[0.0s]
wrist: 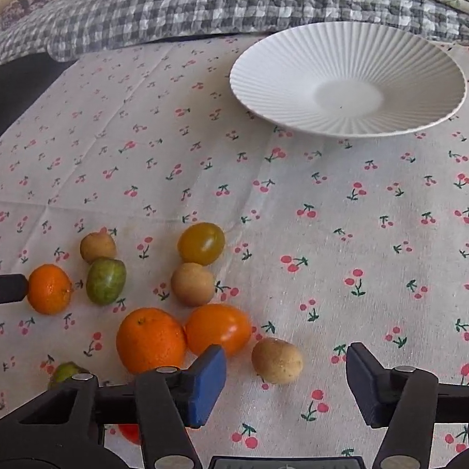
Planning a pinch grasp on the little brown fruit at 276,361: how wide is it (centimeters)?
2.9
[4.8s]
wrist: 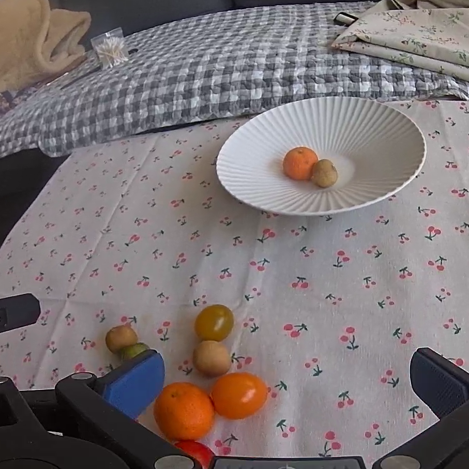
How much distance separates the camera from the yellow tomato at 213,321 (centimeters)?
28.6
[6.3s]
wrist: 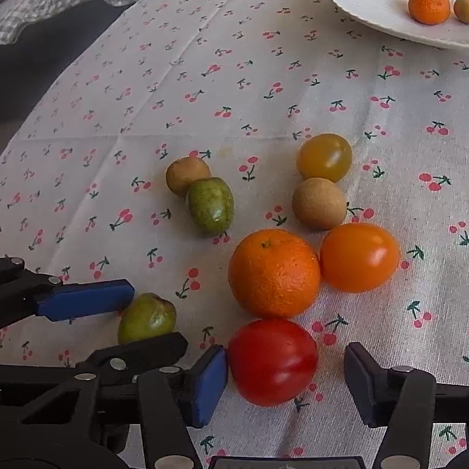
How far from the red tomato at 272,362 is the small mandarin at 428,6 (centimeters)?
29.6
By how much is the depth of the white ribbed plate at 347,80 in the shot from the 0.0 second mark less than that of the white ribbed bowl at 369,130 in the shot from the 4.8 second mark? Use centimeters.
5.4
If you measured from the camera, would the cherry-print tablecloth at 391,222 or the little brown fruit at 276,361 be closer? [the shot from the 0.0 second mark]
little brown fruit
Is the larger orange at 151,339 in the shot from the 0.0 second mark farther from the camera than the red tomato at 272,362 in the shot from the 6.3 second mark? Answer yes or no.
yes
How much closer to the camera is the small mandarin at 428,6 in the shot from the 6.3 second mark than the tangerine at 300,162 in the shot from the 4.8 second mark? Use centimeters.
13.3
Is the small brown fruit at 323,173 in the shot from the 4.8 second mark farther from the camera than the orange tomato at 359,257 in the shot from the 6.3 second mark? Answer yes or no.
yes
